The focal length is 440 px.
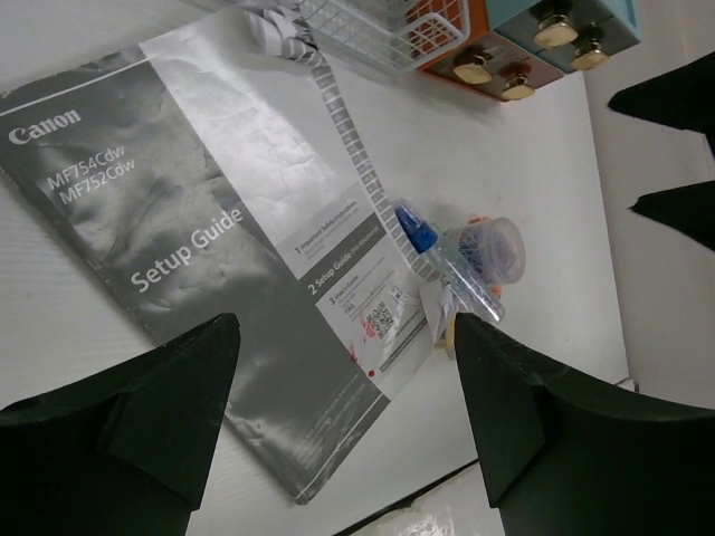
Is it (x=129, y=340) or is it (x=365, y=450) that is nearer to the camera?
(x=129, y=340)

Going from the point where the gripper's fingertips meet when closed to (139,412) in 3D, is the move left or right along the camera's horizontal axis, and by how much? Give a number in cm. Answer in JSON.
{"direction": "left", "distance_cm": 3.7}

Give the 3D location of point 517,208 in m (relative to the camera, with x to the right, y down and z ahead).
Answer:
(0.185, -0.078, 0.513)

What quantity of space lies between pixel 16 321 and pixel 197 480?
131mm

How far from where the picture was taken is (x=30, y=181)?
0.192 metres

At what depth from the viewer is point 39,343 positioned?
7.44 inches

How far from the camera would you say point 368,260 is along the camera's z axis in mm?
307

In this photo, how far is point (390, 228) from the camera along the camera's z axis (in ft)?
1.059

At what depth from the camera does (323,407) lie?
273 millimetres

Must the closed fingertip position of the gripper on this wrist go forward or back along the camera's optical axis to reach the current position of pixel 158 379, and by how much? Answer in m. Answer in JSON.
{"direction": "back", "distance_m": 0.057}

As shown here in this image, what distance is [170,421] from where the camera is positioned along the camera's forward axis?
9.8 centimetres

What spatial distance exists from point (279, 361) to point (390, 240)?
0.397 ft

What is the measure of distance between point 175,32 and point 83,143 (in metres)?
0.082

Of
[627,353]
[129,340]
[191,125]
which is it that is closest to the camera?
[129,340]

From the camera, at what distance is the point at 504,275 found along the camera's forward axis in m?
0.369

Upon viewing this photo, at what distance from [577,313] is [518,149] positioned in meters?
0.235

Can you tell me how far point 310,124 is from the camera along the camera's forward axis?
0.281 m

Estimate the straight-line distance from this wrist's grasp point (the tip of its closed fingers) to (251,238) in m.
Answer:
0.130

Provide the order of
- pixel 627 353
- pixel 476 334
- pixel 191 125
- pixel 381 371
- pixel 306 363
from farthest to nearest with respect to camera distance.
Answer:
pixel 627 353
pixel 381 371
pixel 306 363
pixel 191 125
pixel 476 334

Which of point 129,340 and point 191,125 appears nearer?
point 129,340

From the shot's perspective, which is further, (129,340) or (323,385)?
(323,385)

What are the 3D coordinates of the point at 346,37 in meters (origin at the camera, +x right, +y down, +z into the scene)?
(-0.011, -0.191, 0.350)

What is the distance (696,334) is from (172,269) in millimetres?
735

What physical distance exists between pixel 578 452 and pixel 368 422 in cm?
23.8

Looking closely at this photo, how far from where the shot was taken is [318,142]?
286mm

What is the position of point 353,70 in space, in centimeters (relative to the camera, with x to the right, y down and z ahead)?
(-0.6, -16.4, 35.1)

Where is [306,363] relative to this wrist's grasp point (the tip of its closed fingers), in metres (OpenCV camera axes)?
(-0.027, 0.039, 0.119)
